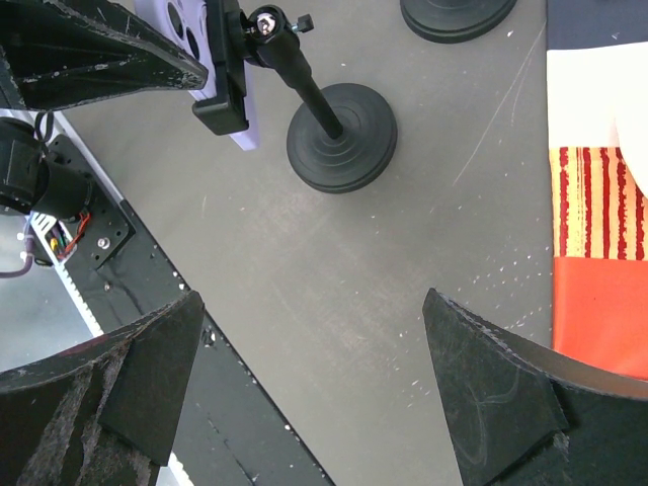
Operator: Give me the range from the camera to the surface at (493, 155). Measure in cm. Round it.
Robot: 35
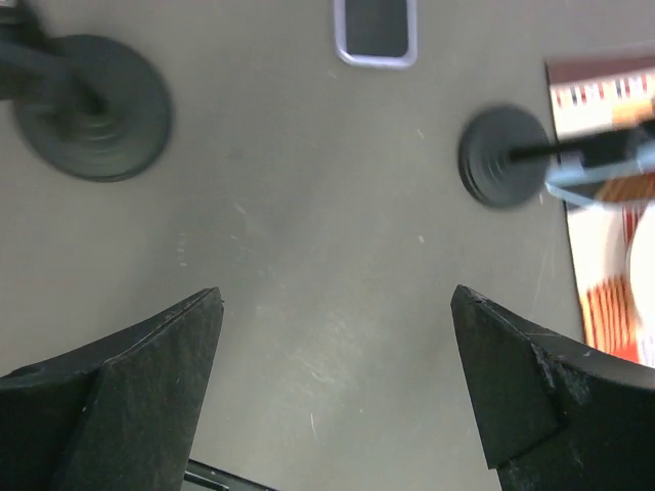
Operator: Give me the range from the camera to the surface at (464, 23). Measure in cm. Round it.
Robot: 41
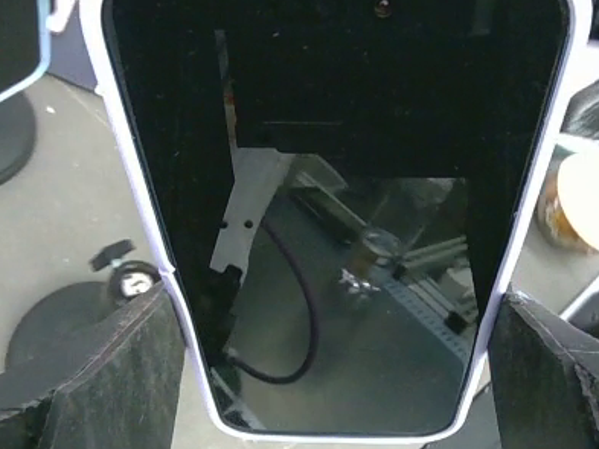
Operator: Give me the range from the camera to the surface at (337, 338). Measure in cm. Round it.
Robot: 14
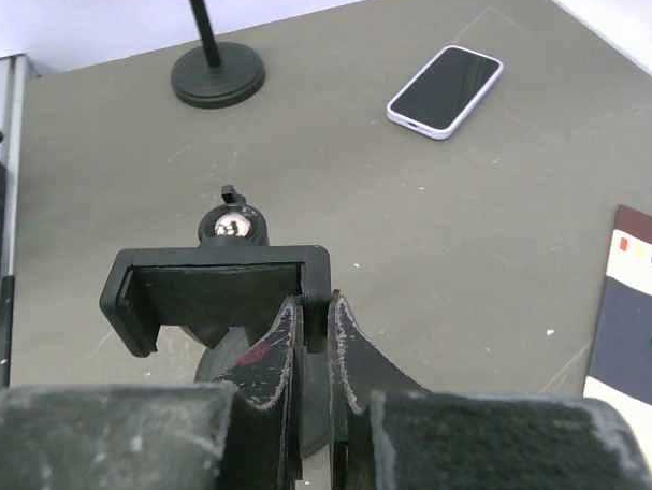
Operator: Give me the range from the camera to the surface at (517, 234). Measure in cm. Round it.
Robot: 37
